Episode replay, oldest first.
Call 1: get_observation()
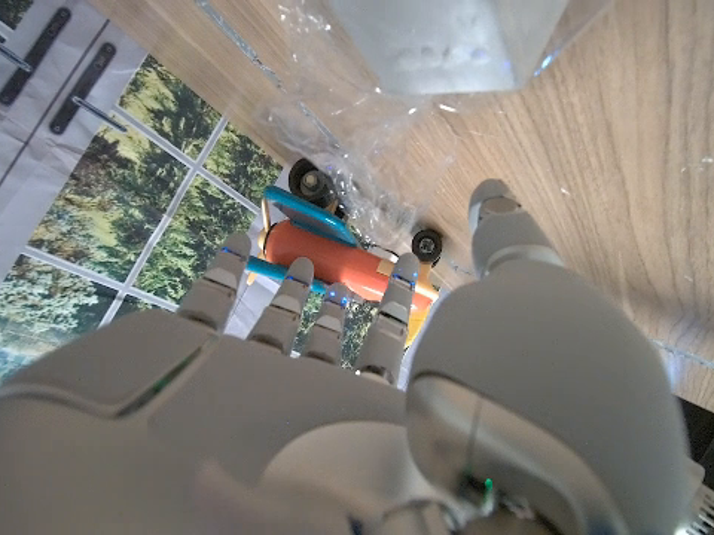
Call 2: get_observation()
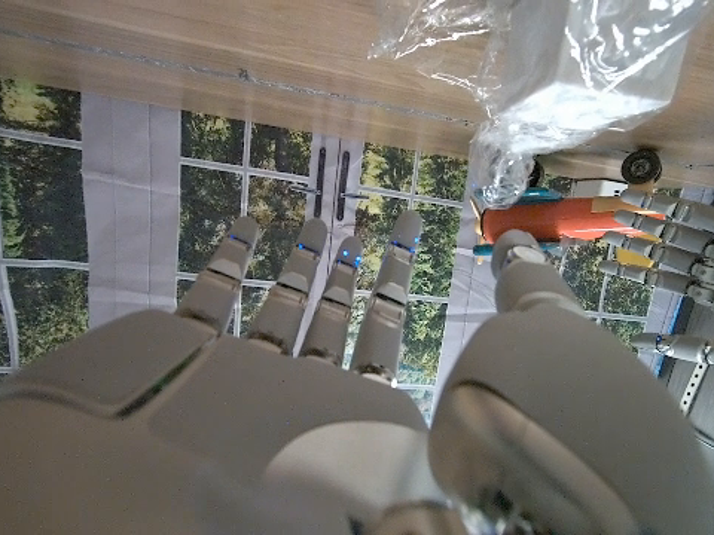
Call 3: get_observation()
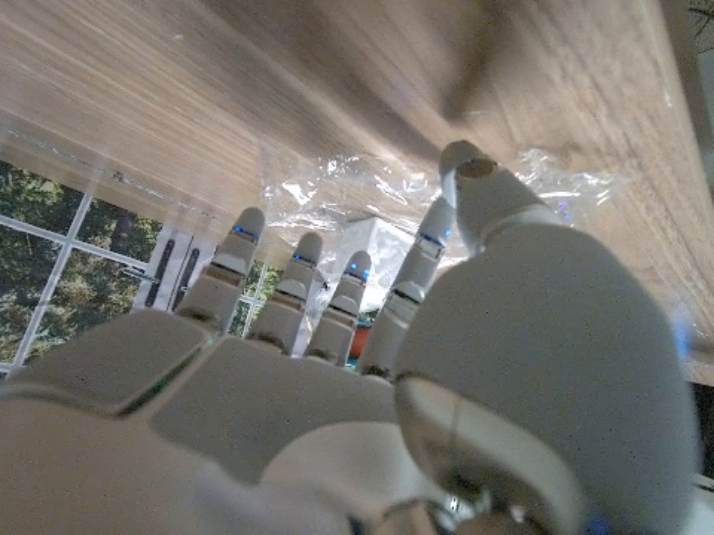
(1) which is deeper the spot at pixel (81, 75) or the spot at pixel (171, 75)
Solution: The spot at pixel (81, 75).
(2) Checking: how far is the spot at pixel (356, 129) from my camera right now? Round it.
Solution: 16 centimeters.
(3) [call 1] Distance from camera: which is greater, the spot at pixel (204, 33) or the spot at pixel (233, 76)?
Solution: The spot at pixel (233, 76).
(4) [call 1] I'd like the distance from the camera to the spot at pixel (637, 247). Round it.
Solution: 21 centimeters.
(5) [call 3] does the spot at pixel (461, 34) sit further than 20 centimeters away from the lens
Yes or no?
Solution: No.
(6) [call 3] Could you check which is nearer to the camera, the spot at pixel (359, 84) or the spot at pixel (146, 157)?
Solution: The spot at pixel (359, 84).
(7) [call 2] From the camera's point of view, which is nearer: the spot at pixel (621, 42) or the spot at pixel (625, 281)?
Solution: The spot at pixel (621, 42).
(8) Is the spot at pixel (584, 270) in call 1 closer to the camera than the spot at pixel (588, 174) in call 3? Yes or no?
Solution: No.
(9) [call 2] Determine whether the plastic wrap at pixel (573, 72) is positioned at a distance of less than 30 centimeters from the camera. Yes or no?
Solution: Yes.
